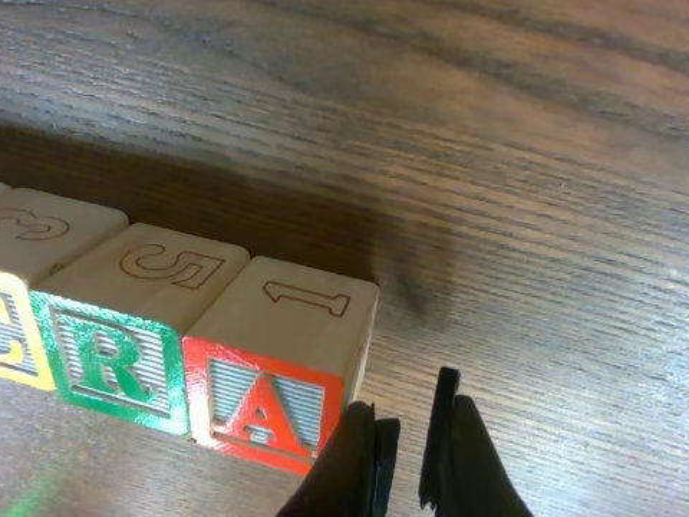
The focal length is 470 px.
Estimate the distance from the camera to point (36, 81). Answer in a sentence.

Point (36, 81) sits about 10.2 cm away.

How far back from the lens is point (528, 250)? Tell me briefly.

Around 9.1 cm.

Depth to point (86, 178), please. Answer in a sentence.

That's 11.1 cm.

does point (75, 147) exceed 20 cm in distance from the camera

No.

What's the z-distance of point (561, 355) from the camera? Answer in a sentence.

I'd estimate 10.0 cm.

Determine the distance from point (86, 178) to point (75, 147). Tell me briefly.

About 0.7 cm, straight-line.

the depth at point (474, 234)? Tell me briefly.

Depth: 9.2 cm.

